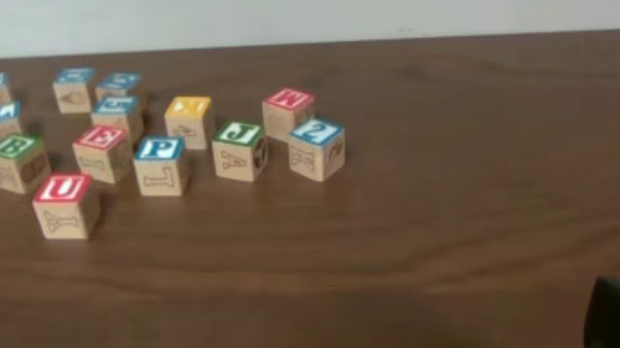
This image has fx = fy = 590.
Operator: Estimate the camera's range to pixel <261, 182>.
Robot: About 414 mm.
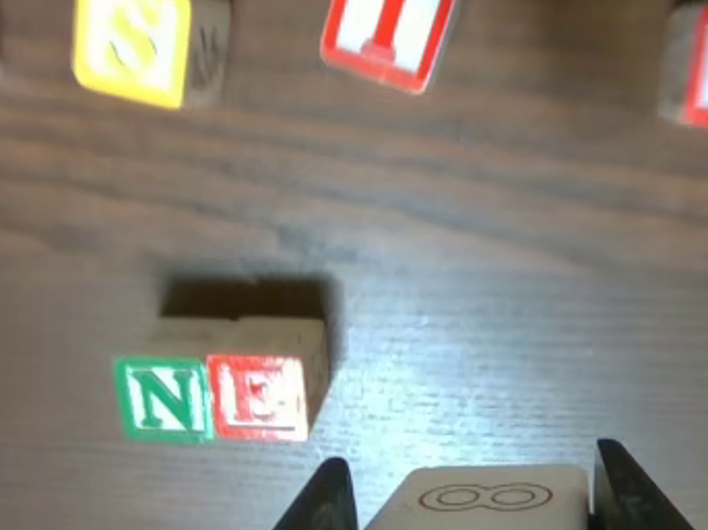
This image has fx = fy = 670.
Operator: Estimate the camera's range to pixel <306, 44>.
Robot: About 208 mm.
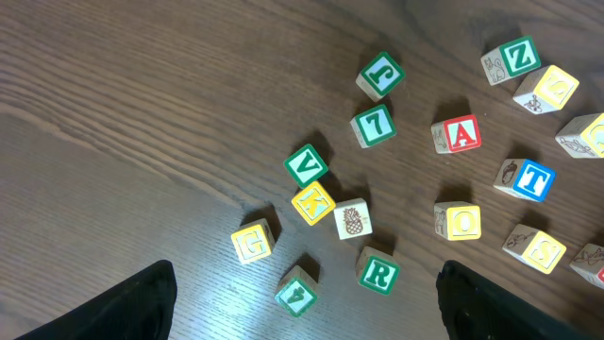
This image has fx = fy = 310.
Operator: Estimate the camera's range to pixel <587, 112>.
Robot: About 296 mm.
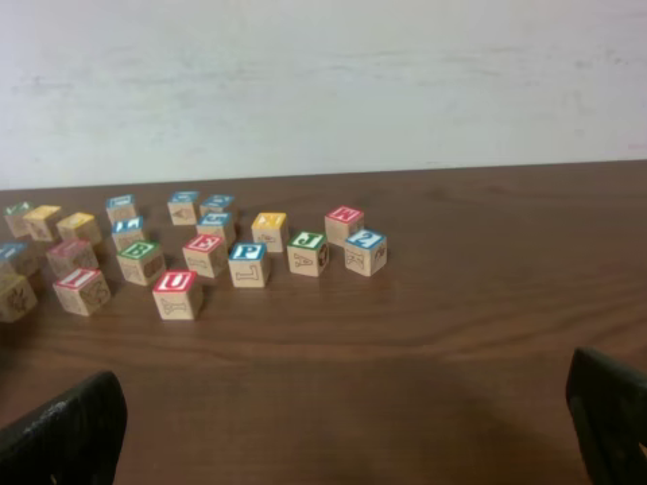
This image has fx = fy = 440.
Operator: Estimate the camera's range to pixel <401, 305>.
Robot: About 371 mm.
